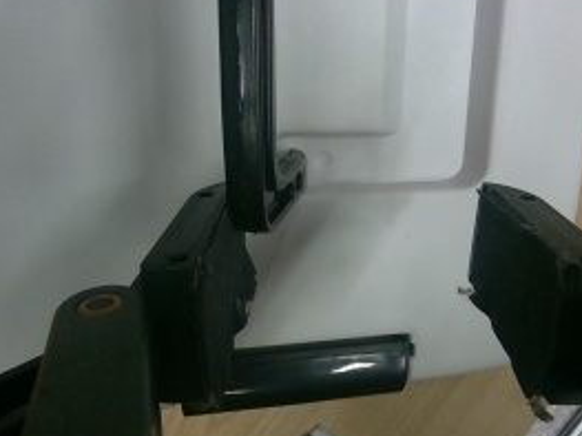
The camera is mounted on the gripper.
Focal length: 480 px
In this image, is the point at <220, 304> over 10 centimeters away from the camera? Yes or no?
No.
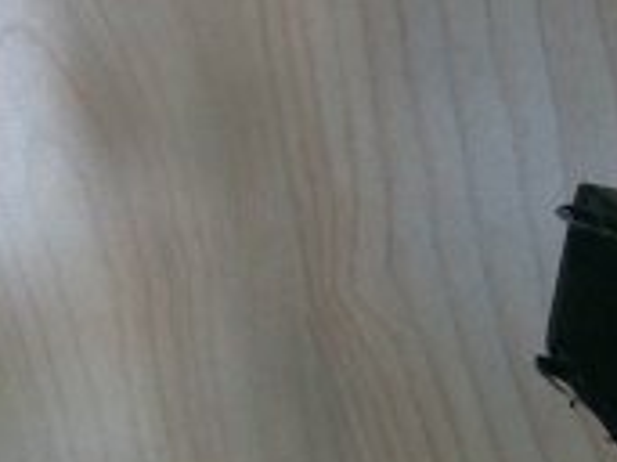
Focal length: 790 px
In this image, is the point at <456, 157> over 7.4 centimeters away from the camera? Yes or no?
Yes.
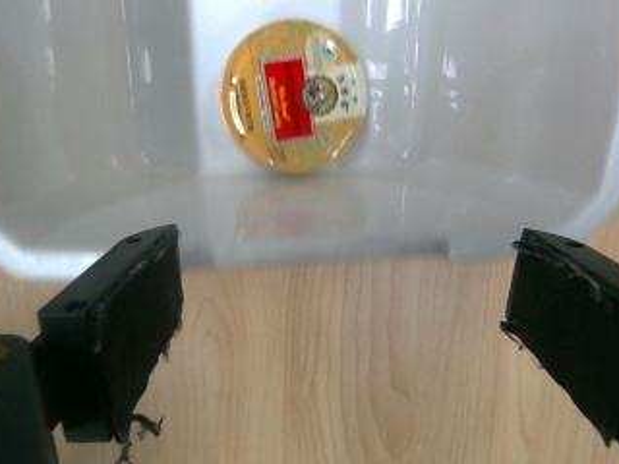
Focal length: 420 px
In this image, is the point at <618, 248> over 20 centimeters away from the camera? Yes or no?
Yes.
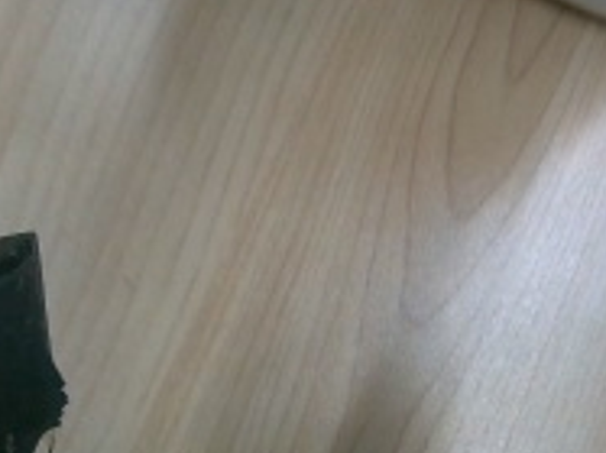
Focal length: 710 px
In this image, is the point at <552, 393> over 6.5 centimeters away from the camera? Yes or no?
Yes.
